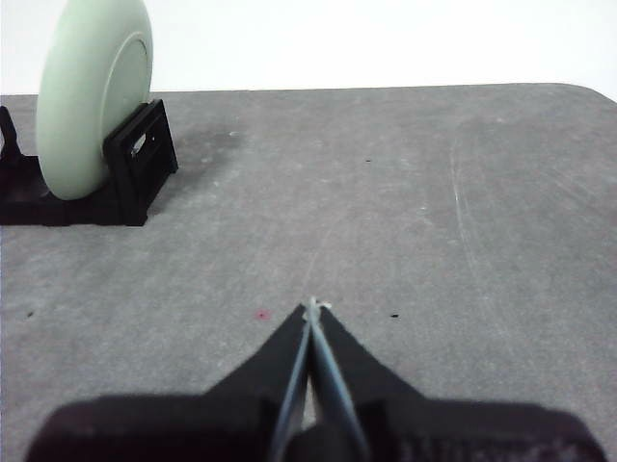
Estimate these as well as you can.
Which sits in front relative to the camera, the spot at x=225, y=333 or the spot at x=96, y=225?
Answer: The spot at x=225, y=333
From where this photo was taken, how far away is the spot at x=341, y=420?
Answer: 83 mm
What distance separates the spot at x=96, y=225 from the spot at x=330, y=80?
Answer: 464 mm
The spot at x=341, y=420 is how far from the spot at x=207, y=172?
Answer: 423 mm
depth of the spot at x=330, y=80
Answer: 719 mm
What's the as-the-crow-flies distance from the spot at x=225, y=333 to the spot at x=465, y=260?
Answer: 187 mm
